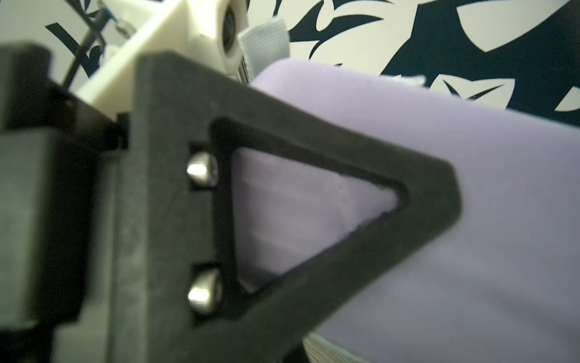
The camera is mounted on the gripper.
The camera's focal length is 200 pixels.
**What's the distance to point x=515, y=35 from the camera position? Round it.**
I'd say 30 cm.

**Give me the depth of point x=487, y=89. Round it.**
It's roughly 36 cm from the lens.

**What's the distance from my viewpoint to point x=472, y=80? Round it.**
36 cm, roughly.

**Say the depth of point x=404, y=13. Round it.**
36 cm, roughly.

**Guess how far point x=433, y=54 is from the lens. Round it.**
Approximately 37 cm.

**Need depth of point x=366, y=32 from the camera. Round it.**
About 41 cm.

